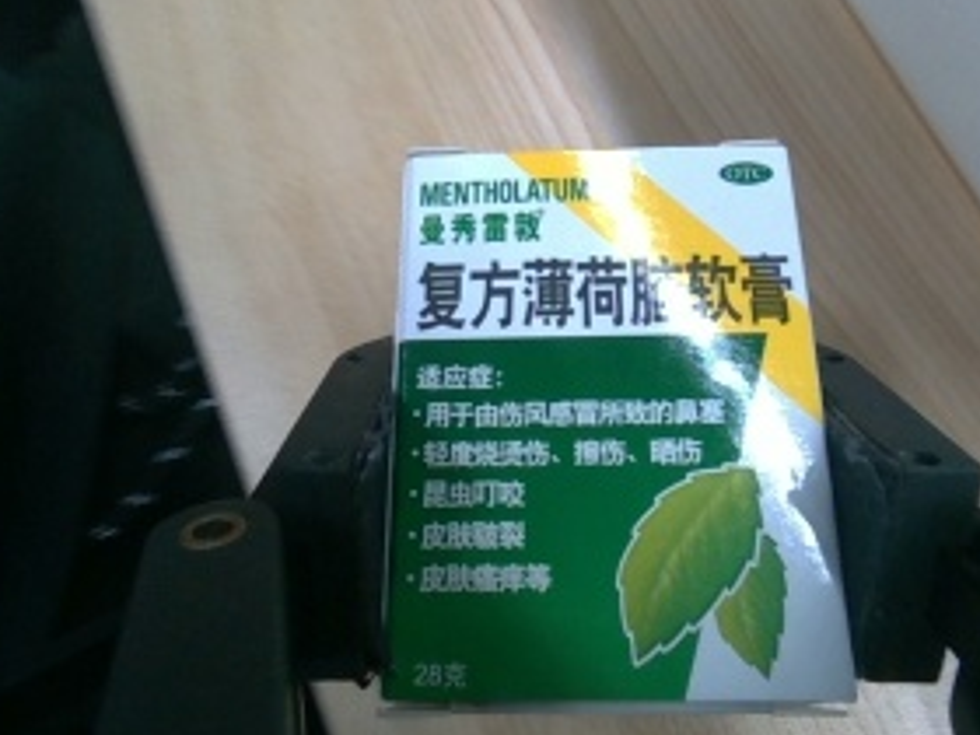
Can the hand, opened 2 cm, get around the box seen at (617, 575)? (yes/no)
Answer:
No
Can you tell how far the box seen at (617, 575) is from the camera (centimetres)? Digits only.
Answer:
8.1
